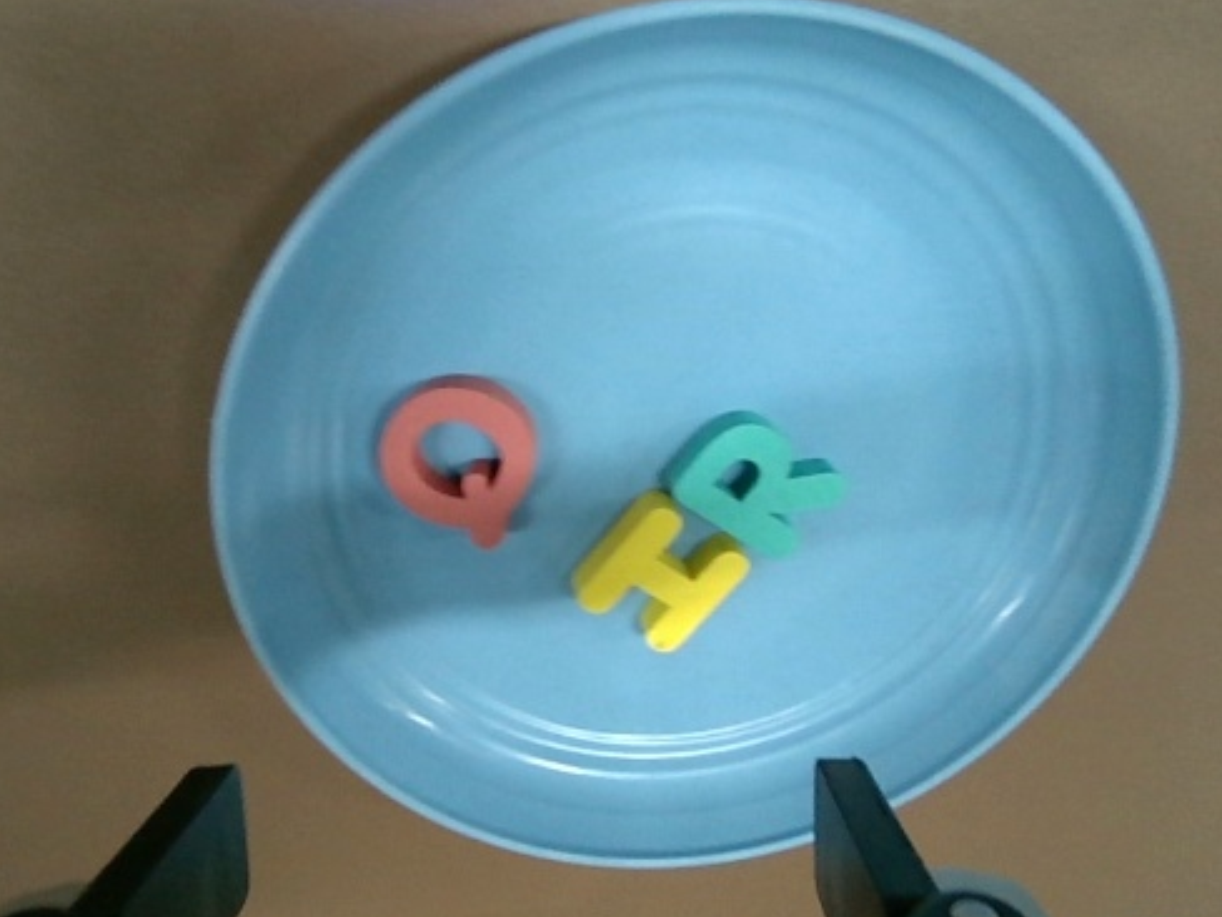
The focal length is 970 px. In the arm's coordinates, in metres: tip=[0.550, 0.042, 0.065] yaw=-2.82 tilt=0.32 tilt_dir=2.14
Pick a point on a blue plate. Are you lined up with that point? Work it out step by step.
Blue plate: pixel (1042, 271)
Going straight down, the gripper lands at: (524, 573)
Offset right in the image ~ 0.107 m
Offset up in the image ~ 0.069 m
Image right, in the arm's axes = (cos(yaw), sin(yaw)) = (cos(-2.82), sin(-2.82)) = (-0.949, -0.316)
Image up, in the arm's axes = (-sin(yaw), cos(yaw)) = (0.316, -0.949)
Move = offset right * image right + offset up * image up = 0.107 * (-0.949, -0.316) + 0.069 * (0.316, -0.949) = (-0.080, -0.099) m
New position = tip + move = (0.550, 0.042) + (-0.080, -0.099) = (0.470, -0.057) m
Distance to move = sqrt((-0.080)**2 + (-0.099)**2) = 0.127 m
Lined up (within 0.02 m)? 0.127 >= 0.02, so no
